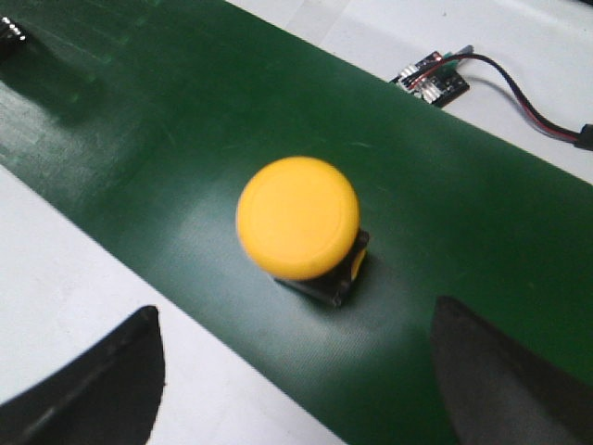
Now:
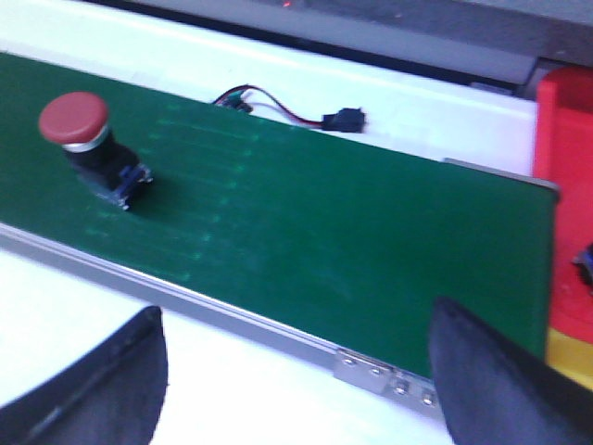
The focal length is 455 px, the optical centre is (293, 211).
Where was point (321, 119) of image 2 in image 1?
[578, 129]
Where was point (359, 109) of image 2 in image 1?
out of view
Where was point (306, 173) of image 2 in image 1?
[587, 279]
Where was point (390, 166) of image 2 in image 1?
out of view
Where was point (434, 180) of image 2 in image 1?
out of view
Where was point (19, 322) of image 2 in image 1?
hidden
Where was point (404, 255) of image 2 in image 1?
out of view
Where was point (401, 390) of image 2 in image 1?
out of view
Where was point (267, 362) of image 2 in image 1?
out of view
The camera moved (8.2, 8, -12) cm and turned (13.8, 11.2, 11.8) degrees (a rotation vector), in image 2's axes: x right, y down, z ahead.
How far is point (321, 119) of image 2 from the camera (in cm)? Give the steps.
Same point in image 1: (578, 129)
Lens distortion: small
Without the rotation = (578, 129) rotated by (-13.8, -11.2, -11.8) degrees = (452, 200)
Shift in x = 452 - 321 = 131 px
Pixels from centre = 452 - 293 = 159 px
Depth = (focal length * move right - pixels from centre * move ahead) / shift = (455 * 8.2 - 159 * (-12)) / 131 = (3731 - (-1908)) / 131 = 5639 / 131 = 43.0 cm
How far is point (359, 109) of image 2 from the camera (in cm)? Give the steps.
Same point in image 1: out of view, so can't triangulate
Depth: about 42.4 cm
